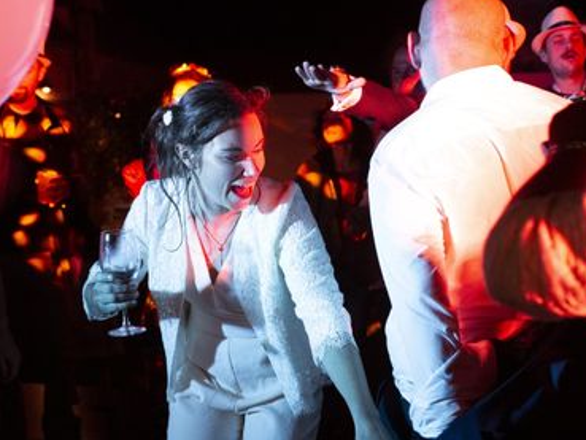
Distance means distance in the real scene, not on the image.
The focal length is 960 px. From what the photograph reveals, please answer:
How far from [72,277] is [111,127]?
9.95 ft

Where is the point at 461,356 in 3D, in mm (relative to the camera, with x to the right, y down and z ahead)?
(422, 342, 2383)

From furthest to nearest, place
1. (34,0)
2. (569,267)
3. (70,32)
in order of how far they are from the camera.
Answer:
(70,32) → (34,0) → (569,267)

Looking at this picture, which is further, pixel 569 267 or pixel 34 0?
pixel 34 0

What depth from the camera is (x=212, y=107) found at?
3.10 metres

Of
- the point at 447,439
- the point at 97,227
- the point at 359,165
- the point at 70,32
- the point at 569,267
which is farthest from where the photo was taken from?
the point at 70,32

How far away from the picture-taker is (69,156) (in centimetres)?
544

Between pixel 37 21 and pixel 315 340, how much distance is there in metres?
1.20

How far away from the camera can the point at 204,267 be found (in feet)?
10.1

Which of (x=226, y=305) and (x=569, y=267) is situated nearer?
(x=569, y=267)

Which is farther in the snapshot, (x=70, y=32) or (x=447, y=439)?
(x=70, y=32)

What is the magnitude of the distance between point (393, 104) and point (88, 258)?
7.58ft

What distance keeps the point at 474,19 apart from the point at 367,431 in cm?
122

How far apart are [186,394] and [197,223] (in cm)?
56

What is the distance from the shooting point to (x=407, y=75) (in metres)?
5.48

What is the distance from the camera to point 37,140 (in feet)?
17.0

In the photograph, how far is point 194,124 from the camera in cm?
311

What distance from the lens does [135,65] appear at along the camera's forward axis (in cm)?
1220

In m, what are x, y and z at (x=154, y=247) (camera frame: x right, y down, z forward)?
(-0.45, 0.09, 3.17)

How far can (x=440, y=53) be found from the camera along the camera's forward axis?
278 cm

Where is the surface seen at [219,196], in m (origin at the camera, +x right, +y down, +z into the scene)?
(-0.23, -0.08, 3.10)

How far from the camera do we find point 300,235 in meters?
3.04

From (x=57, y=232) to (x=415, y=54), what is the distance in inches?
107
